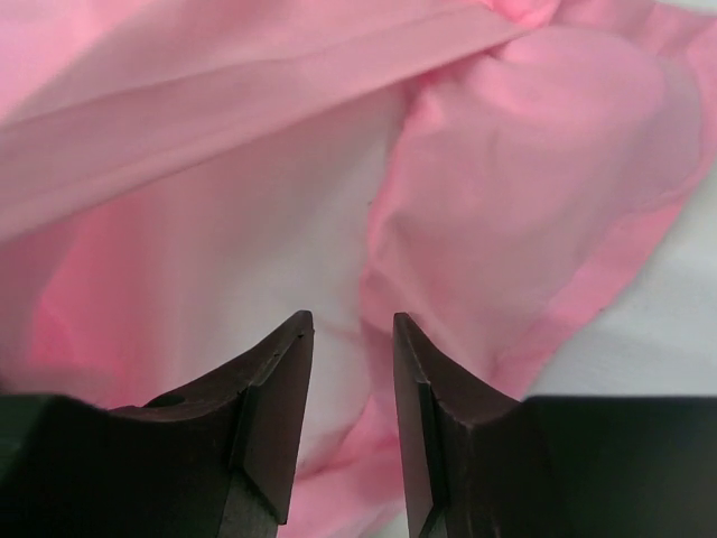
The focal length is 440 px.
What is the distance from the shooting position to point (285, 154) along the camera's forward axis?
16.2 cm

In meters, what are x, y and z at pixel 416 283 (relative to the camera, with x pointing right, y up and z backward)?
(0.020, -0.007, -0.183)

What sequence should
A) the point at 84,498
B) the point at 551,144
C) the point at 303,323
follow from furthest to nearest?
the point at 551,144 → the point at 303,323 → the point at 84,498

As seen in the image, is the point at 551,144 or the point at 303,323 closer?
the point at 303,323

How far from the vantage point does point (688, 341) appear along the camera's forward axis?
0.934 feet

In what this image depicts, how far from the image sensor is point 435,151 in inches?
6.68

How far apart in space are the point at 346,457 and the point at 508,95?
16.8 cm

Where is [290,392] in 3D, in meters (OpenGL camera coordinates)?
(-0.020, -0.033, -0.114)

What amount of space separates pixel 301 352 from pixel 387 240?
0.064 m

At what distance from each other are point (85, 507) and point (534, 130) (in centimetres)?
18.2

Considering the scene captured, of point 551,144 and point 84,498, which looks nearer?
point 84,498

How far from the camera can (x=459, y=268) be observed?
0.620 feet

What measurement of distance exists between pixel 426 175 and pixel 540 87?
0.199 ft

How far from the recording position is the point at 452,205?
0.578 ft

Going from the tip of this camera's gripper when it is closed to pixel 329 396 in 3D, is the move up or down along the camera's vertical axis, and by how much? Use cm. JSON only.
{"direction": "down", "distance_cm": 3.6}

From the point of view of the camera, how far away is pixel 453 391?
0.082 meters

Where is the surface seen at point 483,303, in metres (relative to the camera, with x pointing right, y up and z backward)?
(0.052, -0.017, -0.201)

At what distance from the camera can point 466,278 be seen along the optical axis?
19.2 centimetres

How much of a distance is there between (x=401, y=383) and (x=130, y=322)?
110 millimetres

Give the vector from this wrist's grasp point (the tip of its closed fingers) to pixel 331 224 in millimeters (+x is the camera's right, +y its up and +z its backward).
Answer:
(-9, 35, -25)

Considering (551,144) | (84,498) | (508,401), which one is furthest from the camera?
(551,144)

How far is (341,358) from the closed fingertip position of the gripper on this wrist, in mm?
42

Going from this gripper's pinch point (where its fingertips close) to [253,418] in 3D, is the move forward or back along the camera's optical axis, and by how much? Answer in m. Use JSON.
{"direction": "back", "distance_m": 0.071}

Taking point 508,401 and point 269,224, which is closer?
point 508,401

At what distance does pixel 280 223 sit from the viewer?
170 millimetres

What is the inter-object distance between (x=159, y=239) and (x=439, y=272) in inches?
4.39

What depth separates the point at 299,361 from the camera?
0.128 m
